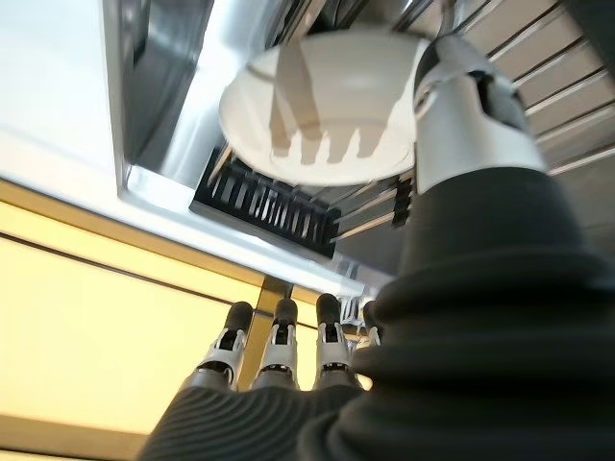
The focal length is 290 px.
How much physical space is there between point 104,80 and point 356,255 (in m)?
0.36

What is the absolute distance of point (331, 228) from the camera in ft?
1.33

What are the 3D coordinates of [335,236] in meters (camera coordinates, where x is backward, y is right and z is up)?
(-0.405, 0.049, -0.005)

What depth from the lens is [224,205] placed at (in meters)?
0.34

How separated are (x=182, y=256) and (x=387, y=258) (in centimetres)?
32.7

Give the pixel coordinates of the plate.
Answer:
(317,115)

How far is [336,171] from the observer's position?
0.24 metres

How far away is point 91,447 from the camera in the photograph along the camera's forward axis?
0.37 m

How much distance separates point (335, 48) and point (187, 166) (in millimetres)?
217

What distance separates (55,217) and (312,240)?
349mm

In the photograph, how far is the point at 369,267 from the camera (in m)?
0.46

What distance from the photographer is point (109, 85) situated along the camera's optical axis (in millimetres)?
181

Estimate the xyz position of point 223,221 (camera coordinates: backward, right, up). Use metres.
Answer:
(-0.353, -0.094, 0.015)

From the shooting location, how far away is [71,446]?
357mm

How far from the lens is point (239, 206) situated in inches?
13.86
